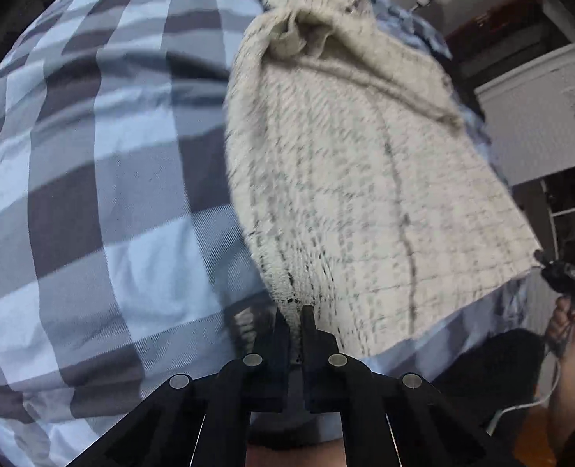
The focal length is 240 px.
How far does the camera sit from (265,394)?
0.062m

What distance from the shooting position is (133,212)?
161mm

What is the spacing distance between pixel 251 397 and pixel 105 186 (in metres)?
0.190

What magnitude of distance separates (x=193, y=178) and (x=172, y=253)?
64 mm

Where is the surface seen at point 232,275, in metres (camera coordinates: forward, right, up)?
(0.185, -0.044, -0.033)

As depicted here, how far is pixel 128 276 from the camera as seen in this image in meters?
0.151

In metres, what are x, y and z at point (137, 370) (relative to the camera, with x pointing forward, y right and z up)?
(0.132, -0.113, -0.100)

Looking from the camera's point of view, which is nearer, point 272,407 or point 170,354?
point 272,407

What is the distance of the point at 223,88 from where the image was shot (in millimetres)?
211

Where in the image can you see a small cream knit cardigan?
(360, 181)

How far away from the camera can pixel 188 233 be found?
17.7 centimetres

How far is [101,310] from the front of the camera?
0.134 metres

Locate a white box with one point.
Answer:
[543,111]

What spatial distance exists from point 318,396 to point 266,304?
0.429 ft

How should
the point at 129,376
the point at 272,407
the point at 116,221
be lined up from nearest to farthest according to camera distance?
the point at 272,407 → the point at 129,376 → the point at 116,221

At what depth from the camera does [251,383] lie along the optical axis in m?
0.066

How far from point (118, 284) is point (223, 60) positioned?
0.257 metres

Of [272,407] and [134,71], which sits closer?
[272,407]

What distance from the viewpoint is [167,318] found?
0.508ft
